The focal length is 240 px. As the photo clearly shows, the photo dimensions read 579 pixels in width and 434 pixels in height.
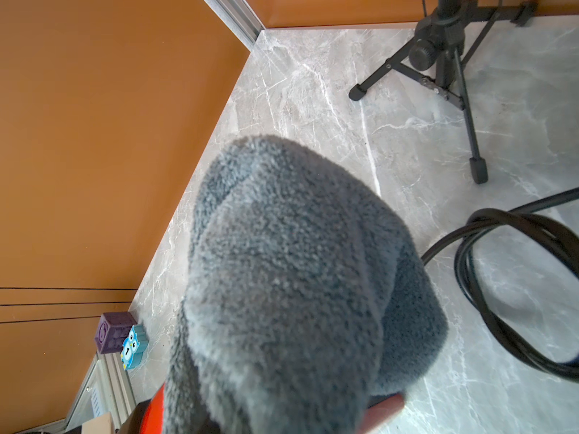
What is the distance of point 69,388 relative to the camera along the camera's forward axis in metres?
0.555

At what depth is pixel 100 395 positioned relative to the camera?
1.683 ft

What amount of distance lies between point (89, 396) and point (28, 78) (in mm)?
633

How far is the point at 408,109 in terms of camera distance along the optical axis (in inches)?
11.21

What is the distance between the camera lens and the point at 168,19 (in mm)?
411

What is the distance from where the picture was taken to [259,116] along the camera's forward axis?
426 millimetres

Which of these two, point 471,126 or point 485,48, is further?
point 485,48

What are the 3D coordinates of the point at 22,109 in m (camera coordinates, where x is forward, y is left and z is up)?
(0.326, 0.399, 0.150)

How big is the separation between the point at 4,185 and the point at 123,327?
308 mm

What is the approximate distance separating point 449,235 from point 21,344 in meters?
0.747

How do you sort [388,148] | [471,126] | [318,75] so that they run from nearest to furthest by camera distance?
[471,126] < [388,148] < [318,75]

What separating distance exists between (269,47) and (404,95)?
0.938 ft

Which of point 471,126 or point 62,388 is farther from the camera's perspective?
point 62,388

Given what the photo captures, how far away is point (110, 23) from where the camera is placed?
0.357 m

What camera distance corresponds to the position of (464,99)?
21.5 centimetres

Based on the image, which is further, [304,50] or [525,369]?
[304,50]

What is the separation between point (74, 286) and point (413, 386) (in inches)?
24.22

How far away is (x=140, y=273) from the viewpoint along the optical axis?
1.864 ft

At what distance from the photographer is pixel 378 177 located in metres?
0.287

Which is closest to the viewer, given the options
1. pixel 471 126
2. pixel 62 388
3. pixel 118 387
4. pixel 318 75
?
pixel 471 126

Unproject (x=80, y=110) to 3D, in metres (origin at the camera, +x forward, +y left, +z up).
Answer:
(0.373, 0.350, 0.165)

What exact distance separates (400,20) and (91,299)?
2.418 ft

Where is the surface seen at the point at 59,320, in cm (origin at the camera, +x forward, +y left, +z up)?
(48.0, 49.2, -20.7)
